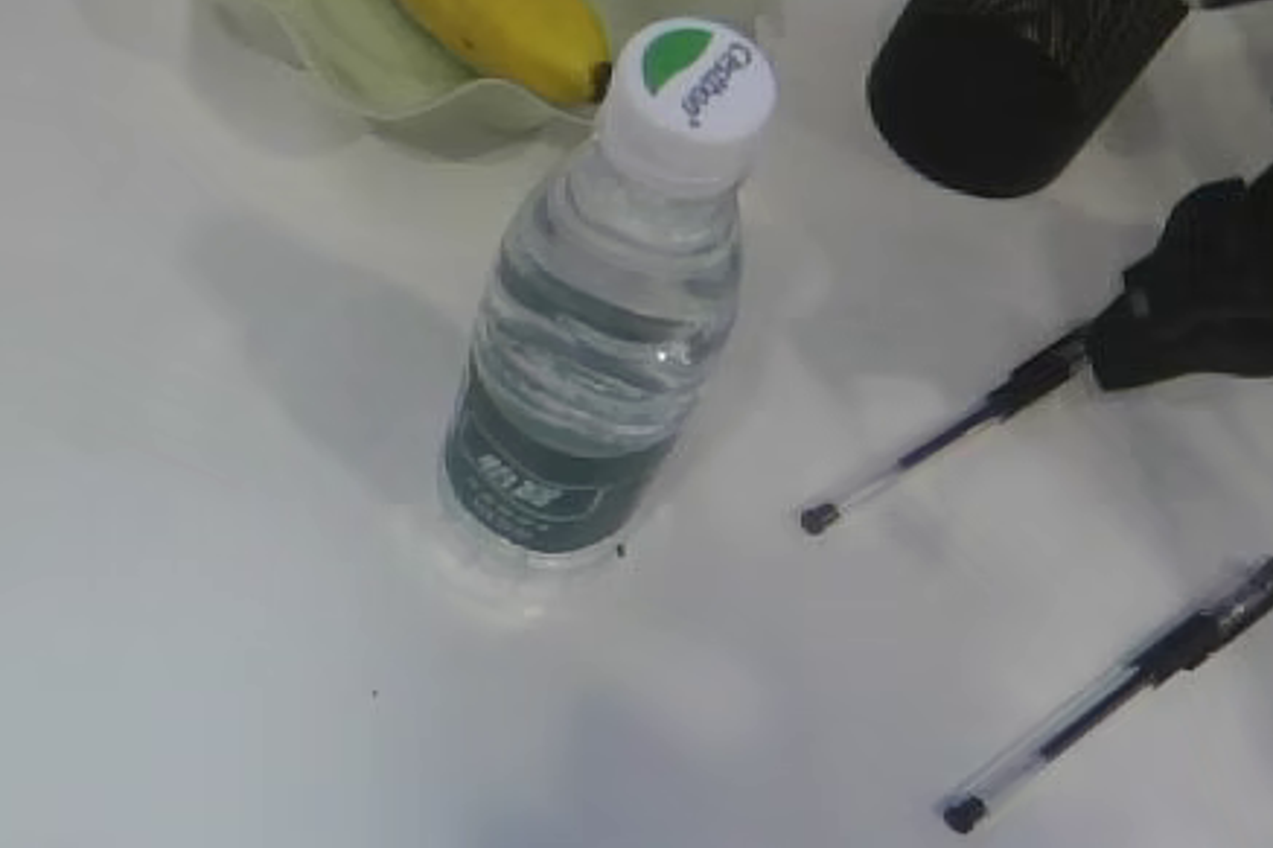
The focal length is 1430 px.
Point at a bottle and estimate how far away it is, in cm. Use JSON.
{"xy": [610, 307], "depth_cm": 31.5}
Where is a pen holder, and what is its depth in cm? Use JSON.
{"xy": [1018, 45], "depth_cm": 45.8}
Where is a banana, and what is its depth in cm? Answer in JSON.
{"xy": [499, 4], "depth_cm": 44.9}
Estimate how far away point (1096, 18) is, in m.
0.440
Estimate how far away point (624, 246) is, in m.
0.301
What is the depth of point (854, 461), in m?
0.459
